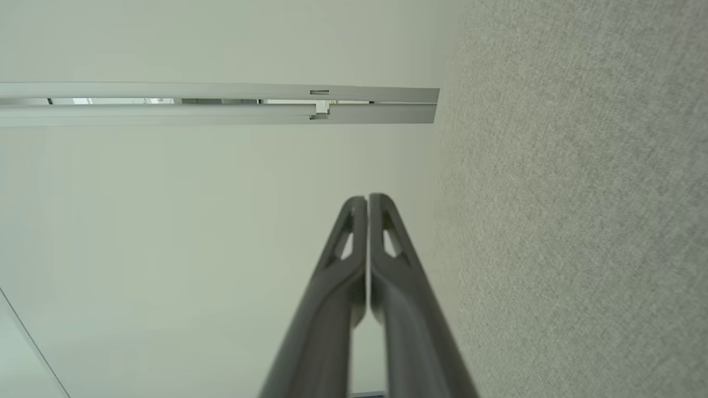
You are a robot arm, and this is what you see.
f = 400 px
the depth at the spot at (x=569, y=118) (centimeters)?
18.8
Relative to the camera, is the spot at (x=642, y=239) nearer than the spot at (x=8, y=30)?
yes
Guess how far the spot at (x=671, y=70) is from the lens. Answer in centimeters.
13.4
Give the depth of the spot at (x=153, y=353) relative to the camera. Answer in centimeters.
112.7
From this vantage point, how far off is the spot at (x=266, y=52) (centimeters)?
68.3
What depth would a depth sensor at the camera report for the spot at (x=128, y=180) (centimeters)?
80.2
